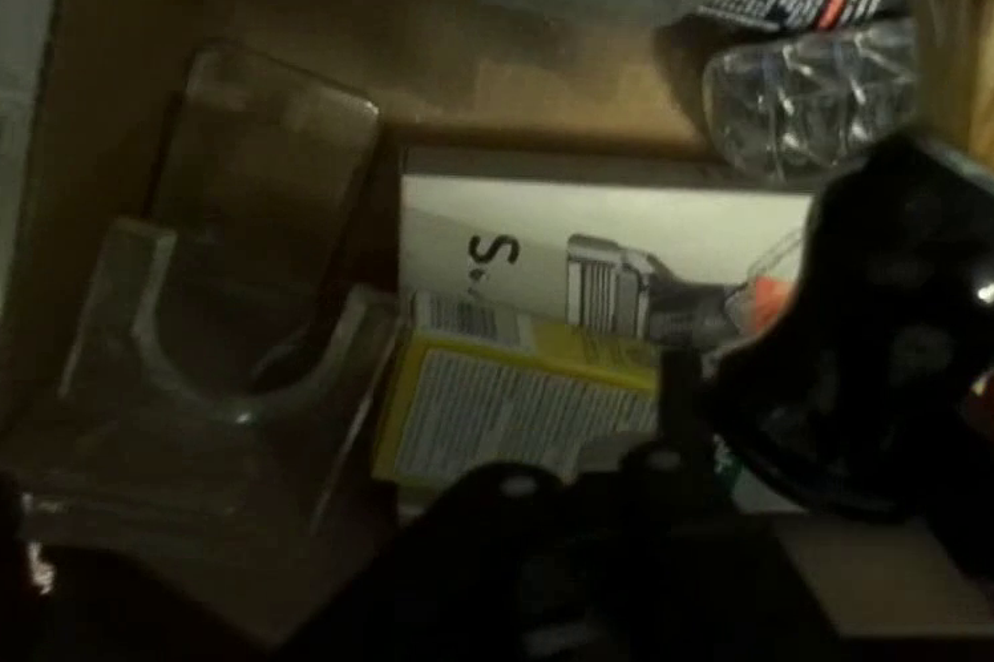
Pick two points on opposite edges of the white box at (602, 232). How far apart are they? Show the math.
True size ≈ 4.9 cm
Opposite edges: (594, 329), (609, 157)
Size in pixels = sqrt((609 - 594)^2 + (329 - 157)^2) = 173 px
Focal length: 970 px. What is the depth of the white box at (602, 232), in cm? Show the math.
Distance = focal length * true size / size in pixels = 970 * 4.9 / 173 = 27.5 cm
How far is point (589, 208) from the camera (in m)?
0.263
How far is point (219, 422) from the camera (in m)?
0.232
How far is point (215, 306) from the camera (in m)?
0.288
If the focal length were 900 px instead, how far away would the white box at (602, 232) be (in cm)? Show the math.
Distance = focal length * true size / size in pixels = 900 * 4.9 / 173 = 25.5 cm
